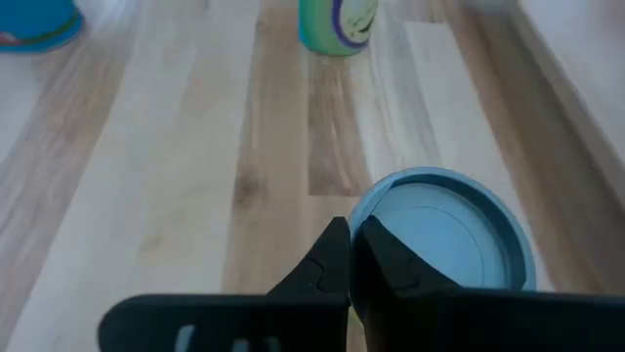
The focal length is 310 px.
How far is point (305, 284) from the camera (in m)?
0.060
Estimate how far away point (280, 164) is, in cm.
18.6
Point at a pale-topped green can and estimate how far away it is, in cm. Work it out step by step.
Position in the image: (335, 20)
Opposite edges: (299, 27), (371, 27)
Apparent size = 371 - 299 = 72 px
True size ≈ 5.4 cm
Depth = focal length × true size / apparent size = 310 × 5.4 / 72 = 23.2 cm
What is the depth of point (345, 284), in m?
0.061
